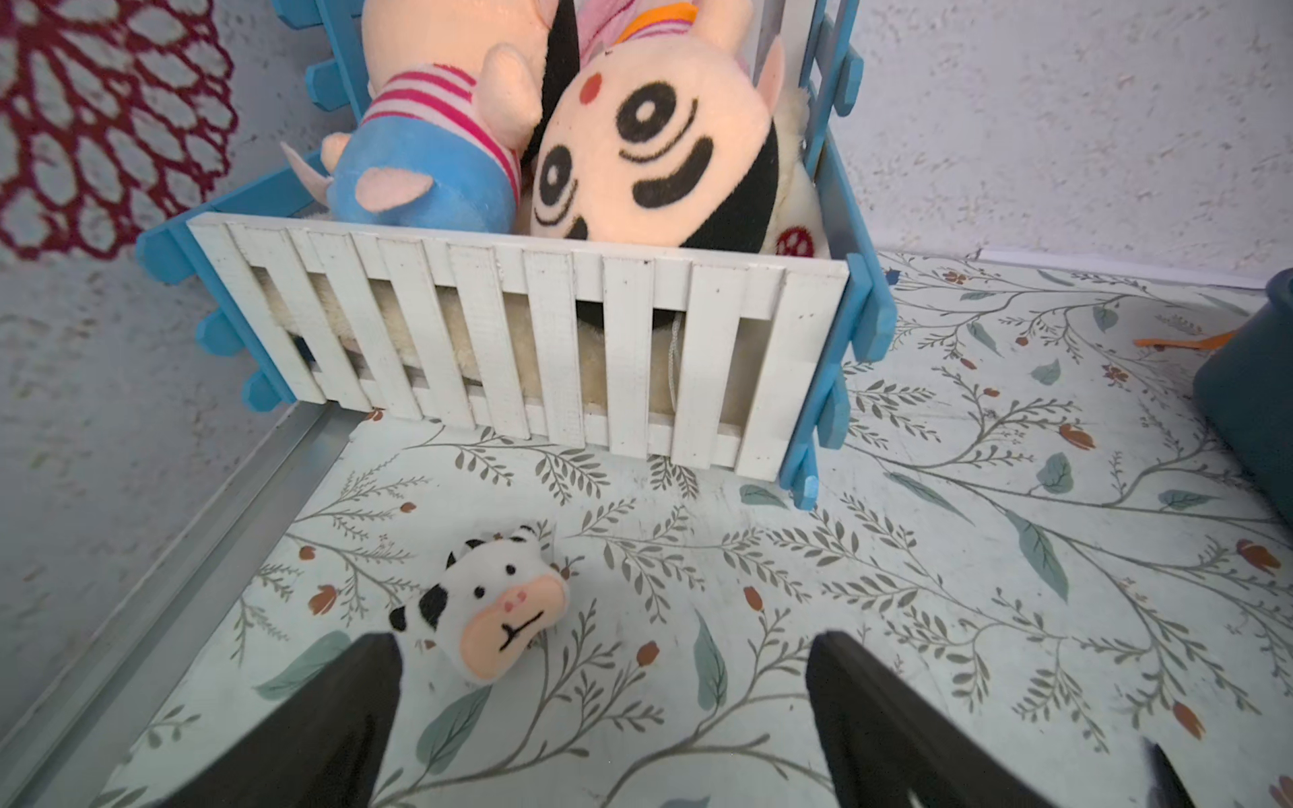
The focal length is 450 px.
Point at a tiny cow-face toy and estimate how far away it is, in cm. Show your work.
Pixel: (500, 596)
Edges: (447, 562), (527, 644)
Span in the image = √((527 - 447)² + (644 - 562)²) = 115 px
True span ≈ 4.0 cm
Distance = focal length × true span / span in the image = 450 × 4.0 / 115 = 15.7 cm
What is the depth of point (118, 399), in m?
0.227
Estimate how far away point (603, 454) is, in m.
0.229
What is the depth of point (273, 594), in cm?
18.5
